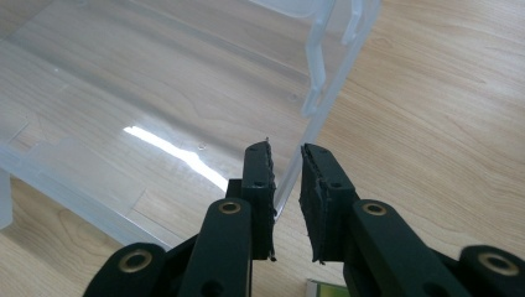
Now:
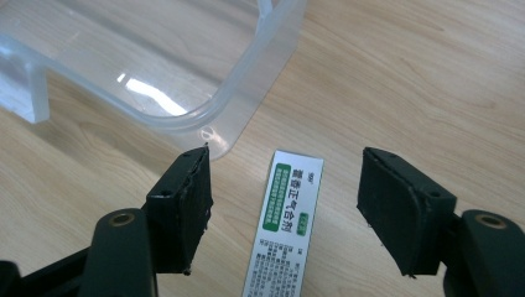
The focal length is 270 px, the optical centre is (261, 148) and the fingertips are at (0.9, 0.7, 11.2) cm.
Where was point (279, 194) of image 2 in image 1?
out of view
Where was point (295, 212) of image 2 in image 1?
out of view
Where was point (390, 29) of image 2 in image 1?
[427, 82]
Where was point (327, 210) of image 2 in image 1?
out of view
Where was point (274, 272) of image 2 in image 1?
out of view
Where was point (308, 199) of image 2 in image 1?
out of view
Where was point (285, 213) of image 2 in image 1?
out of view
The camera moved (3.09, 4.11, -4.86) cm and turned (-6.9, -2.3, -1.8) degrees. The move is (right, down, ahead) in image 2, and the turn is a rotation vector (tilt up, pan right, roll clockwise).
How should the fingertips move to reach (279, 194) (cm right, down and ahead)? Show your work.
Match in image 1: out of view, so can't triangulate
Depth: about 14.0 cm
Right of the camera = (x - centre x) * depth / focal length = (279 - 261) * 14.0 / 270 = 0.9 cm
Down from the camera = (y - centre y) * depth / focal length = (194 - 148) * 14.0 / 270 = 2.4 cm
From the fingertips = (right, down, depth) - fingertips = (0.9, 2.4, 14.0) - (0.9, 0.7, 11.2) = (0.0, 1.7, 2.8) cm
Would closing now pinch that exact spot? no
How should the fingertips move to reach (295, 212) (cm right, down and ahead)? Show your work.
Match in image 1: out of view, so can't triangulate
Depth: about 13.7 cm
Right of the camera = (x - centre x) * depth / focal length = (295 - 261) * 13.7 / 270 = 1.7 cm
Down from the camera = (y - centre y) * depth / focal length = (212 - 148) * 13.7 / 270 = 3.2 cm
From the fingertips = (right, down, depth) - fingertips = (1.7, 3.2, 13.7) - (0.9, 0.7, 11.2) = (0.8, 2.5, 2.5) cm
Would closing now pinch that exact spot? no
